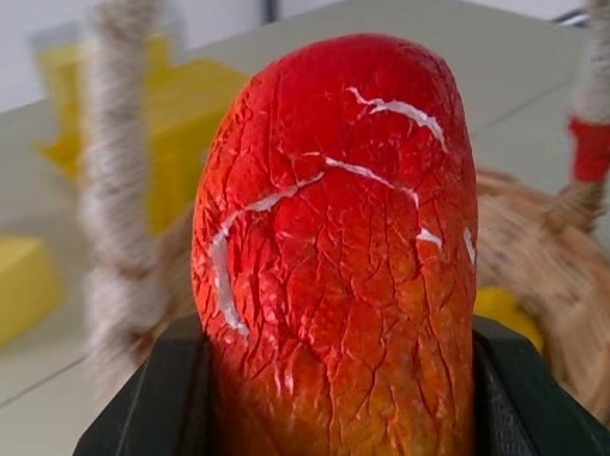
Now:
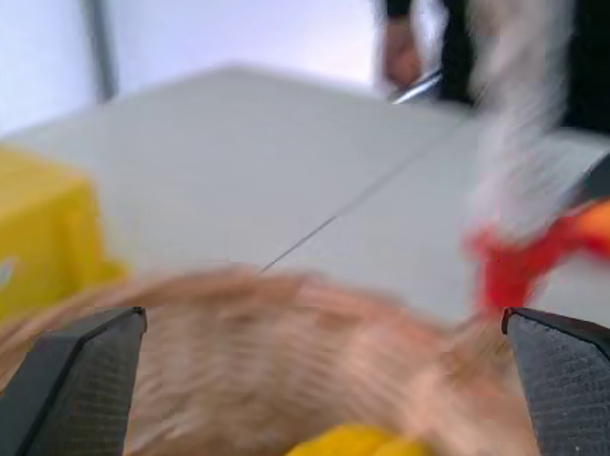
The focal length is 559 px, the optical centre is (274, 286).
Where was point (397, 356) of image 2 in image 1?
[513, 220]
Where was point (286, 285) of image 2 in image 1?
hidden
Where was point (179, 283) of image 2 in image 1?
hidden
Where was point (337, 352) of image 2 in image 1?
hidden
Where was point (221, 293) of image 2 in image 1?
hidden
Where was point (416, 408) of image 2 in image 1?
[522, 260]
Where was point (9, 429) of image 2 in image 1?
on the gripper
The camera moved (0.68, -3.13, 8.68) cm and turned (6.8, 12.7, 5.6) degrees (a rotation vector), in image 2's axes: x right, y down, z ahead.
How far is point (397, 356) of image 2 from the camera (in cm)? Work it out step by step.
Match in image 1: (513, 220)
Lens distortion: small
Without the rotation = (513, 220) rotated by (-6.8, -12.7, -5.6) degrees = (372, 273)
Shift in y = 273 - 356 = -83 px
Pixels from centre = 273 - 286 = -13 px
Depth = (focal length · move down - pixels from centre · move ahead) / shift = (559 · (-3.13) - (-13) · 8.68) / (-83) = (-1749.67 - (-112.84)) / (-83) = -1636.83 / (-83) = 19.7 cm
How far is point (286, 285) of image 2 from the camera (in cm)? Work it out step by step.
Match in image 1: hidden, so can't triangulate
Depth by eye ≈ 20.4 cm
